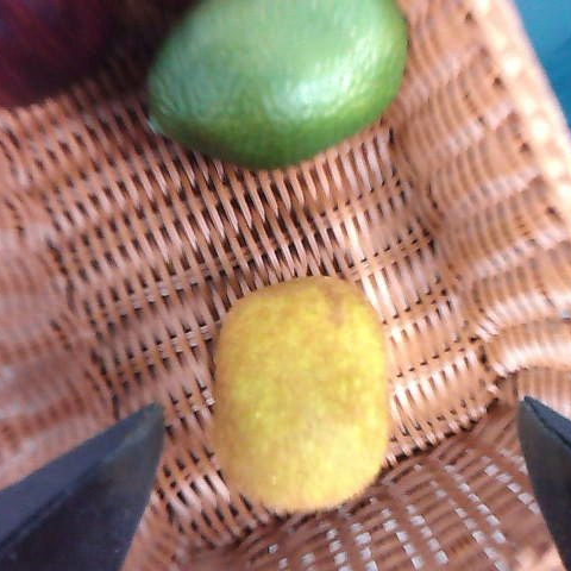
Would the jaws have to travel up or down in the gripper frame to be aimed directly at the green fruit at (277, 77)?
Shift up.

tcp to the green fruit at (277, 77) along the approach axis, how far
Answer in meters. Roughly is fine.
About 0.06 m along the axis.

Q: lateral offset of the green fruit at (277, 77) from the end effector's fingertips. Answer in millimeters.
Around 19 mm left.

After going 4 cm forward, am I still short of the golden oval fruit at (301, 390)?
nope

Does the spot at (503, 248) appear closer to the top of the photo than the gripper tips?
Yep.

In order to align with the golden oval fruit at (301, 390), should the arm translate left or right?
Left!

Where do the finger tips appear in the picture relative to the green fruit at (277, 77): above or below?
The finger tips appear below the green fruit at (277, 77) in the picture.

